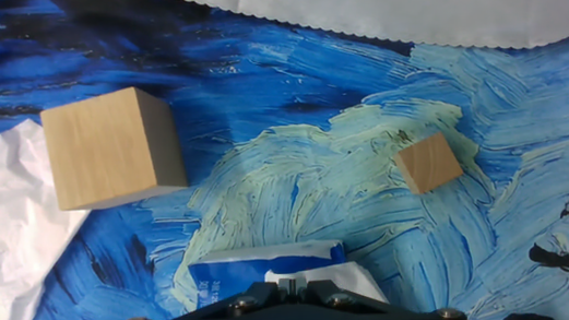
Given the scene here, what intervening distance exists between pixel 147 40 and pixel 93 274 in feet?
0.542

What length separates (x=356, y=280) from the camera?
0.296 meters

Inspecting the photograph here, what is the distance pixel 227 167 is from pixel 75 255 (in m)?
0.119

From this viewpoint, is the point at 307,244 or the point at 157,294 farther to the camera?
the point at 157,294

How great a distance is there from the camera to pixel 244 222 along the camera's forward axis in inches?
13.26

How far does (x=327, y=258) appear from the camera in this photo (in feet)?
0.972

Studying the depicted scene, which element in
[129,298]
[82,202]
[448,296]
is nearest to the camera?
[82,202]

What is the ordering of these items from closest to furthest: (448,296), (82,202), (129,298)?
1. (82,202)
2. (448,296)
3. (129,298)

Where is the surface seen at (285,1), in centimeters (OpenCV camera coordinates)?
(0.1, -10.8, 33.6)

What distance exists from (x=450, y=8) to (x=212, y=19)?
6.49 inches

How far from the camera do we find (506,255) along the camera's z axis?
319 millimetres

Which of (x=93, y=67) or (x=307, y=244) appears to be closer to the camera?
(x=307, y=244)

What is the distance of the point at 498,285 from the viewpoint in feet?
1.044

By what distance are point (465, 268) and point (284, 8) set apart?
21.2cm

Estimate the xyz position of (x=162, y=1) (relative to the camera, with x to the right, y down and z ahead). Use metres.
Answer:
(-0.087, -0.113, 0.353)

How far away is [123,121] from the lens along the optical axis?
29.1cm

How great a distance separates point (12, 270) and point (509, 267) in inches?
12.98

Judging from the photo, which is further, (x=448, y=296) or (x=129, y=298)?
(x=129, y=298)

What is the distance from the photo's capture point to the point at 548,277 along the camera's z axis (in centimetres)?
31.6

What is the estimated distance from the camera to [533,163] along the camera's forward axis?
1.056 feet

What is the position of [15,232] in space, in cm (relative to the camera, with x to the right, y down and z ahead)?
(-18.1, 4.9, 34.3)

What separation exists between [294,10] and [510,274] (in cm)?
22.7

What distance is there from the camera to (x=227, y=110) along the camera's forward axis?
34.2 cm
